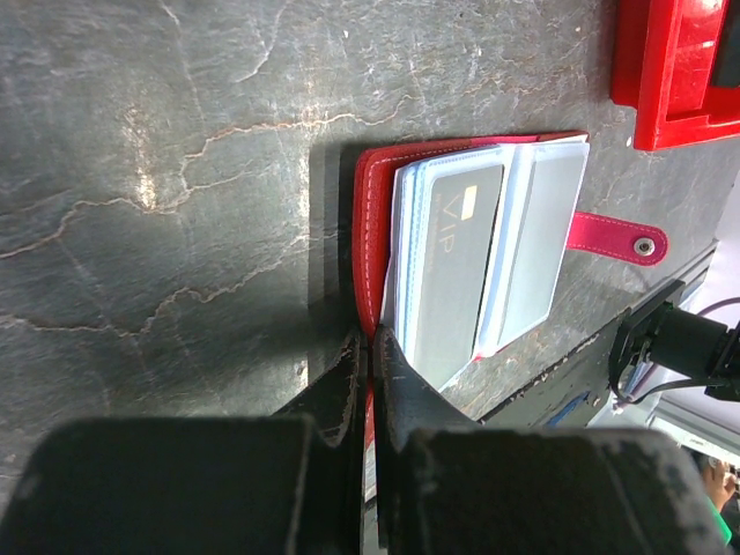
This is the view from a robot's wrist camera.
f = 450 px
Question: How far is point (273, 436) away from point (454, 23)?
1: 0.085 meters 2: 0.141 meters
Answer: 2: 0.141 meters

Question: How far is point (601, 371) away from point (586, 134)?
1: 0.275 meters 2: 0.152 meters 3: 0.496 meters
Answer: 1: 0.275 meters

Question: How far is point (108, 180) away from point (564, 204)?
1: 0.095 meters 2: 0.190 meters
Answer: 2: 0.190 meters

